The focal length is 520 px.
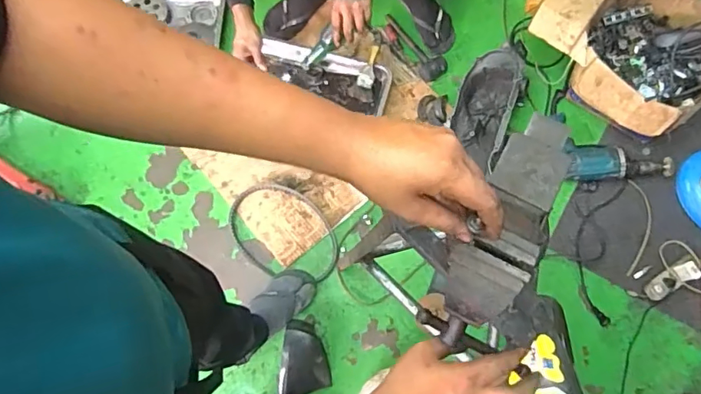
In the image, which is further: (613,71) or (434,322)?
(613,71)

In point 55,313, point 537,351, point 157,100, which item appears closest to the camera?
point 55,313

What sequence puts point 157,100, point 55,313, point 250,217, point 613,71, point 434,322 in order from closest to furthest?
point 55,313 → point 157,100 → point 434,322 → point 613,71 → point 250,217

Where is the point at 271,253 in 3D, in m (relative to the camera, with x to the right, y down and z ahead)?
(-0.199, 0.144, 1.378)

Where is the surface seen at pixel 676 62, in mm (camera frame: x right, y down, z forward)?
(858, -353, 1265)

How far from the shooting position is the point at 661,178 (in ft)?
4.17

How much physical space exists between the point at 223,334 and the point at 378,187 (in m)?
0.62

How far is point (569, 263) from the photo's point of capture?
1286mm

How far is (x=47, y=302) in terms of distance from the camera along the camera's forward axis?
0.30 meters

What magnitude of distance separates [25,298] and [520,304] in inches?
18.76

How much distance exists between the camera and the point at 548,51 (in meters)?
1.42

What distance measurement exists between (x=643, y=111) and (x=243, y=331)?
1.04m

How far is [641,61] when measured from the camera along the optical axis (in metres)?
1.28

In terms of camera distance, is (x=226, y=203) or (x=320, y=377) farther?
(x=226, y=203)

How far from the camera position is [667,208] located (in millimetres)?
1249

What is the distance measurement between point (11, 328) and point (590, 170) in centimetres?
130.1

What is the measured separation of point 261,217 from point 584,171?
2.812 feet

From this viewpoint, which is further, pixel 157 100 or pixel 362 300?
pixel 362 300

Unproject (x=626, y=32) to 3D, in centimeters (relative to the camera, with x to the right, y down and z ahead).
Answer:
(73.9, -44.0, 129.8)

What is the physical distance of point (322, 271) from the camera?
4.390ft

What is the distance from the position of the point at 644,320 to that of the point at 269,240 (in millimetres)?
968

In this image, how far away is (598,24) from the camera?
4.267 ft

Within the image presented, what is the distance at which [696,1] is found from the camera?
1243mm
